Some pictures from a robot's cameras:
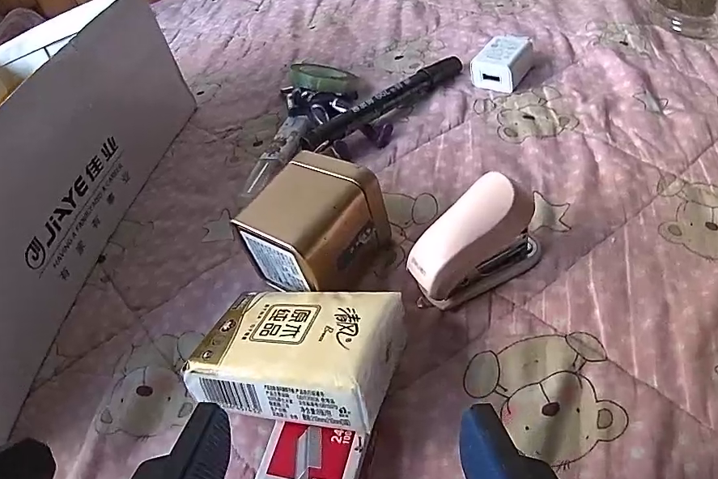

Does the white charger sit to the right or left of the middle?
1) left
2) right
2) right
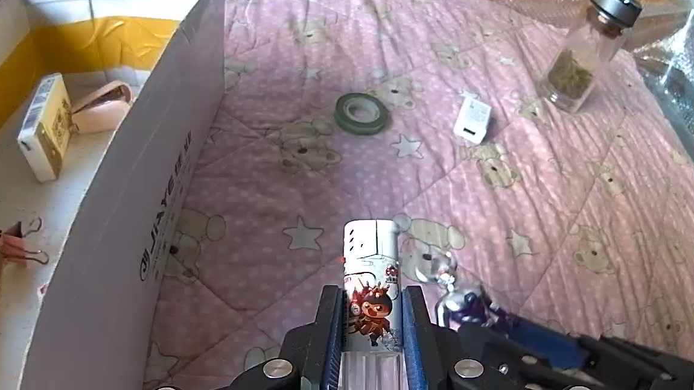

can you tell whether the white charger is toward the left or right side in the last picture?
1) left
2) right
2) right
